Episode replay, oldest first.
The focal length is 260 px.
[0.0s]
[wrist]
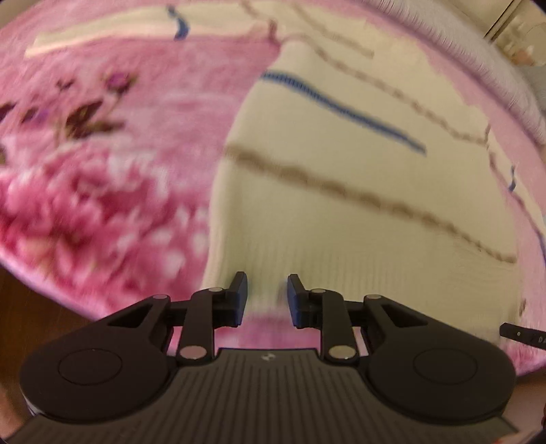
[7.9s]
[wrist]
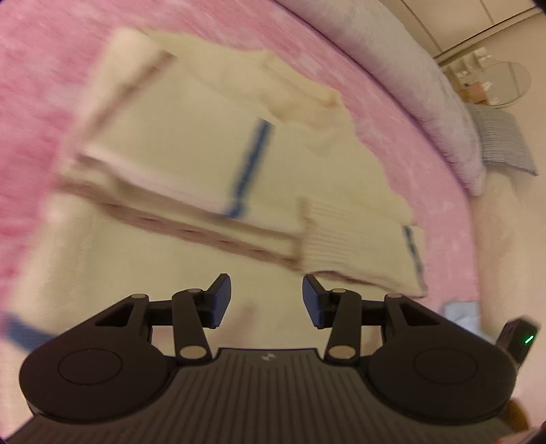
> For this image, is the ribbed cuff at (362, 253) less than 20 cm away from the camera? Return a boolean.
false
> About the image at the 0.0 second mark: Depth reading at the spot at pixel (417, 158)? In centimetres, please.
25.9 cm
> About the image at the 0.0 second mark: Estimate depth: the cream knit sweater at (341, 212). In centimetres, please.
19.4 cm
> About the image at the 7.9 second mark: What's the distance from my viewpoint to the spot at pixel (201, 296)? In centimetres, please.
9.9 cm
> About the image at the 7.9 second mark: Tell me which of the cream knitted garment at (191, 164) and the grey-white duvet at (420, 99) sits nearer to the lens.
the cream knitted garment
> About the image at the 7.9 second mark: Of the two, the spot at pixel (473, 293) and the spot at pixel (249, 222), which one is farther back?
the spot at pixel (473, 293)
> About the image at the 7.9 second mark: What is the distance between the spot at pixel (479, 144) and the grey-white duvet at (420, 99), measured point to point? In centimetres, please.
48.0 cm
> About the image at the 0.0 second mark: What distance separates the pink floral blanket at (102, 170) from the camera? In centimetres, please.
16.3 cm
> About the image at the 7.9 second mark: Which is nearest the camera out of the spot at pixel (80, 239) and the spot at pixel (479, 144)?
the spot at pixel (80, 239)
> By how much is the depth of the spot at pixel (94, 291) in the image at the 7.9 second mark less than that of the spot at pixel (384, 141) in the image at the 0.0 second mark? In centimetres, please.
11.4 cm
